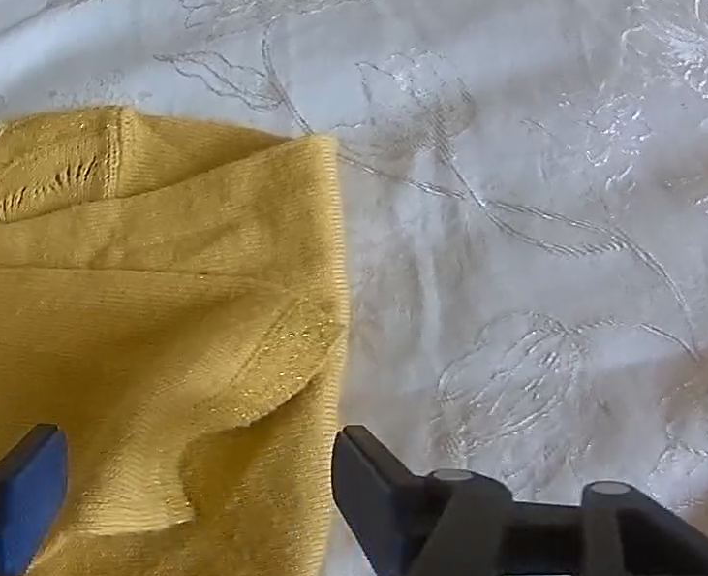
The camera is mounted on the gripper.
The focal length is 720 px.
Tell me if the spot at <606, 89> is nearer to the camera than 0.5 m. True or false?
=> True.
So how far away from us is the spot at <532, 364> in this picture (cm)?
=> Roughly 19.4 cm.
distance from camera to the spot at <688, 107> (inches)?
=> Roughly 8.9 in.
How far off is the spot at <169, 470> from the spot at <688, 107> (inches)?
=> Roughly 8.0 in.
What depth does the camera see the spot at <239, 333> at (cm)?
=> Roughly 19.5 cm.
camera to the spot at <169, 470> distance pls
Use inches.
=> Roughly 7.0 in.
